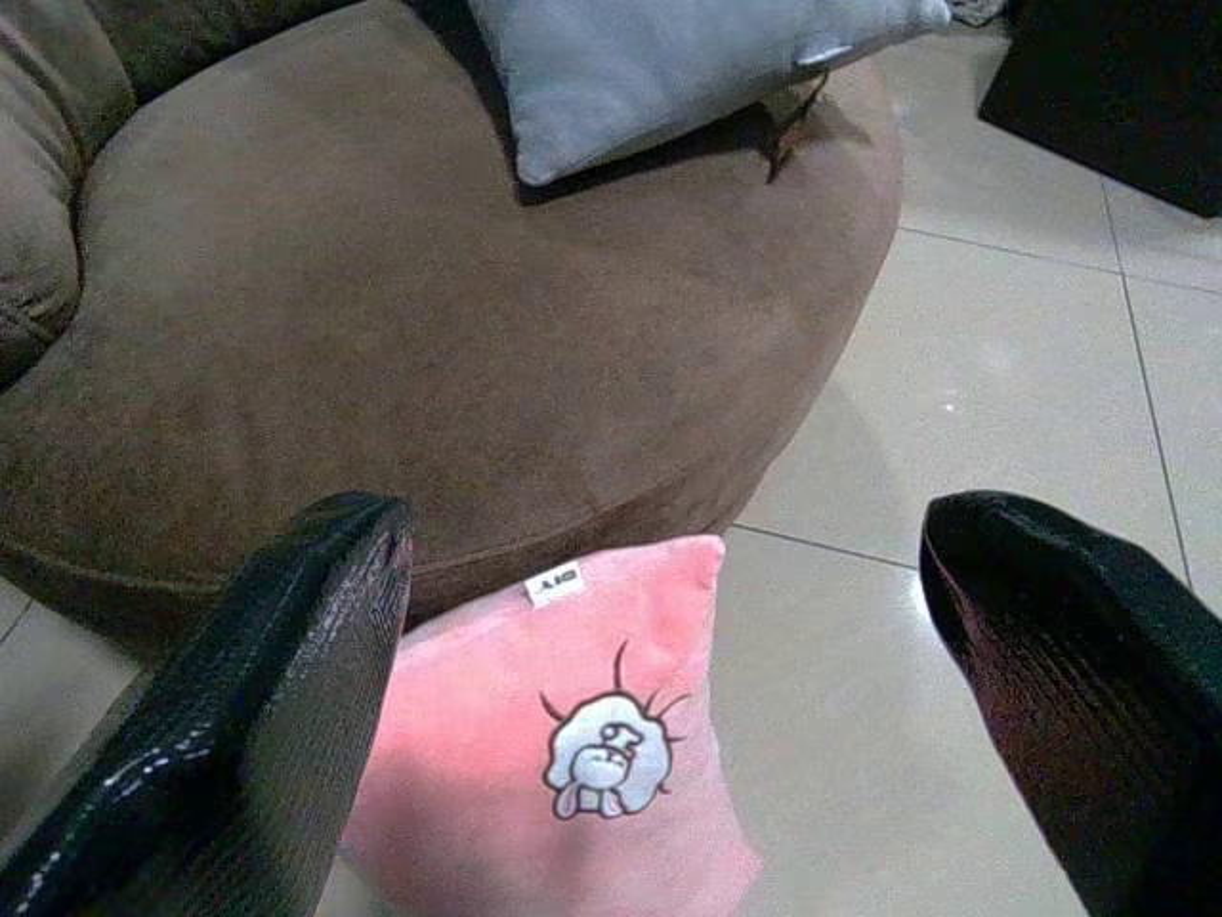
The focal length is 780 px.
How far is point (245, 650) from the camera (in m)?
0.065
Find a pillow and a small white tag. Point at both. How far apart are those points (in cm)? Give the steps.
Pillow: at (541, 782), depth: about 39.8 cm
Small white tag: at (562, 581), depth: about 41.3 cm
Gap in the image plane: about 10.1 cm
Depth gap = 41.3 - 39.8 = 1.5 cm
Straight-line distance = sqrt(gap in the image plane^2 + depth gap^2) = sqrt(10.1^2 + 1.5^2) = 10.2 cm
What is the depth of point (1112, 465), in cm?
91.3
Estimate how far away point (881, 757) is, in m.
0.718
